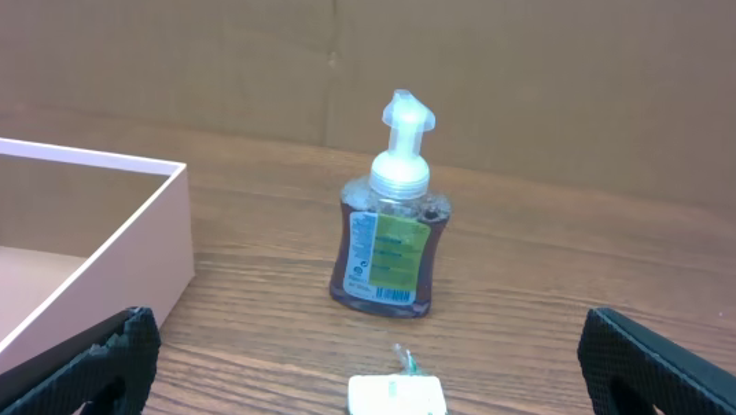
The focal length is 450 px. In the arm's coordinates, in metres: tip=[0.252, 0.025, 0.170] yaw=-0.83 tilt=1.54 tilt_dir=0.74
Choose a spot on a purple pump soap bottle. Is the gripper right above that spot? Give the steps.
Purple pump soap bottle: pixel (392, 249)
Spot straight below the gripper: below the picture
Gap right in the picture ≈ 0.034 m
Gap up in the picture ≈ 0.197 m
Picture right, in the arm's axes = (cos(yaw), sin(yaw)) = (cos(-0.83), sin(-0.83)) = (0.675, -0.738)
Picture up, in the arm's axes = (-sin(yaw), cos(yaw)) = (0.738, 0.675)
Move = gap right * picture right + gap up * picture up = 0.034 * (0.675, -0.738) + 0.197 * (0.738, 0.675) = (0.168, 0.108) m
Target = tip + move = (0.252, 0.025) + (0.168, 0.108) = (0.420, 0.133) m
Distance to move = sqrt(0.168^2 + 0.108^2) = 0.200 m
Lined up (within 0.02 m)? 0.200 >= 0.02, so no
